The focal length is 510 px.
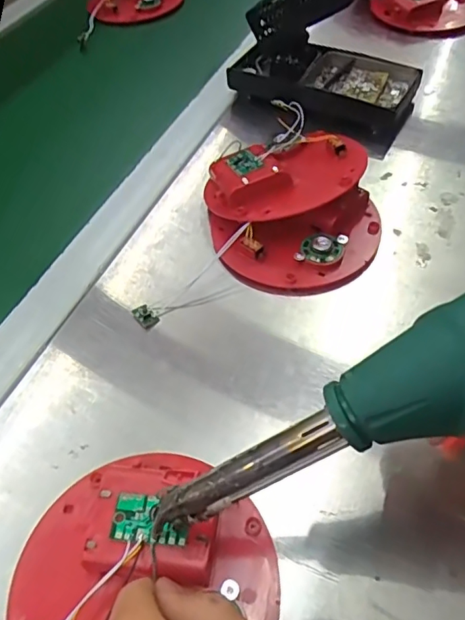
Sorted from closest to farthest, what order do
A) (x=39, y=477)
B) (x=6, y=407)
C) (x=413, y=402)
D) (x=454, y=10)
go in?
(x=413, y=402), (x=39, y=477), (x=6, y=407), (x=454, y=10)

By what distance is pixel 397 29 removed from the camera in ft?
1.849

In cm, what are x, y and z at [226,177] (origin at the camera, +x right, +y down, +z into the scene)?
(-0.5, -9.8, 37.6)

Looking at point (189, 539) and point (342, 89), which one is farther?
point (342, 89)

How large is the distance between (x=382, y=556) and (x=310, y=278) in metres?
0.174

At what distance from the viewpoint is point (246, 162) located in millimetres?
378

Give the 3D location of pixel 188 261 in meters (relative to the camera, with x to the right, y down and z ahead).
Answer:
(-0.032, -0.035, 0.370)

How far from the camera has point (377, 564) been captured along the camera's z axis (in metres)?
0.306

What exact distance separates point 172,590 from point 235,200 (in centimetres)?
24.3

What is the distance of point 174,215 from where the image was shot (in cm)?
40.2

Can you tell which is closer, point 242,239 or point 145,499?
point 145,499

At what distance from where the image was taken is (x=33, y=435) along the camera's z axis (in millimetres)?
294

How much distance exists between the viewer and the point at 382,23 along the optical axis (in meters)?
0.575

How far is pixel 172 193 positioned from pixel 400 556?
0.304 metres

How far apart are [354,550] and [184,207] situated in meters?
0.268

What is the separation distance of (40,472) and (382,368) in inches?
7.87

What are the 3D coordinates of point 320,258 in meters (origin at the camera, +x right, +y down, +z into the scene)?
(0.060, -0.035, 0.348)

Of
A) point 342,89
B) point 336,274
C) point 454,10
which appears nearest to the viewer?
point 336,274

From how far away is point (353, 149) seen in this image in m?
0.379

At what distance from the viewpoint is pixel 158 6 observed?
0.650m

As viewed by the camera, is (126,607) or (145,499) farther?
(145,499)

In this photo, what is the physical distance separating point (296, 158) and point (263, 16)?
0.543 feet

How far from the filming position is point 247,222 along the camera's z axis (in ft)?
1.162
